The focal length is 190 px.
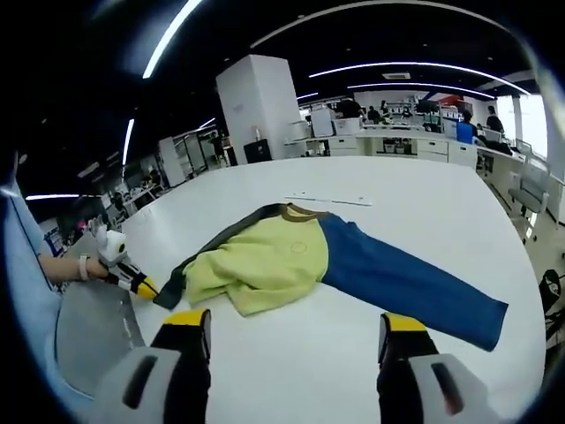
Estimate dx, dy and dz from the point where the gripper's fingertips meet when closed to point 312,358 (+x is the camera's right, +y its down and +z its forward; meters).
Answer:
(0.013, 0.101, 0.053)

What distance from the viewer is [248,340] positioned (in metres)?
0.216

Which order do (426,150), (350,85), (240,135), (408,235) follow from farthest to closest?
(350,85) → (240,135) → (426,150) → (408,235)

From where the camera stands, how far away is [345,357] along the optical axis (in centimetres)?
17.2

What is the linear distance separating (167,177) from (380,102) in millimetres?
7422

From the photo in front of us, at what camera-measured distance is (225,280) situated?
0.290 meters

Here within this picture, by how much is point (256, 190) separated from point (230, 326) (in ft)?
2.030

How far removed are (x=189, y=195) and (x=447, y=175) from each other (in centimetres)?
141.2

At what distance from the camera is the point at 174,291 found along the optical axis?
31.0 cm

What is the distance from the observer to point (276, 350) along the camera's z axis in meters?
0.198

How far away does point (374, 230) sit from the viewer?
14.53 inches

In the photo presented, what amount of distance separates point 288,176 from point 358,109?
3812 millimetres

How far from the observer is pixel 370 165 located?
78.1 centimetres

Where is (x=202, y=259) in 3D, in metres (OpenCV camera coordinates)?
(-0.160, 0.058, 0.302)

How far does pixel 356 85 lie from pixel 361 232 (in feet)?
20.884

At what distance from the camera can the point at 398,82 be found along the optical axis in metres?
3.878

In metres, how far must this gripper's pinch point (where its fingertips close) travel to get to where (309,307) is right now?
0.136

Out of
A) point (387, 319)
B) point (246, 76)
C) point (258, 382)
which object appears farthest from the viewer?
point (246, 76)

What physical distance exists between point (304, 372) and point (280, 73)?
375.2 centimetres

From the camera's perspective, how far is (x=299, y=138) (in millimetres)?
2547

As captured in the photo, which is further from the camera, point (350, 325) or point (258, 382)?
point (350, 325)

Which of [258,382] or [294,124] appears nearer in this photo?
[258,382]

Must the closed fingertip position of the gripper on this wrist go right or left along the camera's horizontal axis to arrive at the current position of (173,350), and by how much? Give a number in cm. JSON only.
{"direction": "left", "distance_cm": 6.4}

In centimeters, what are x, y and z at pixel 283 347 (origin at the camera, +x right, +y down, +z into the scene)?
(-1.1, 15.4, 20.1)

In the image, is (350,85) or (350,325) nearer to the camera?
(350,325)

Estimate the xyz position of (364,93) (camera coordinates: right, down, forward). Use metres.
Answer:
(2.444, -4.535, 4.789)

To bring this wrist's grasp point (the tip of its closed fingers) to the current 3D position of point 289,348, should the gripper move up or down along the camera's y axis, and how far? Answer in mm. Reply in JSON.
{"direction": "down", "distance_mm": 98}
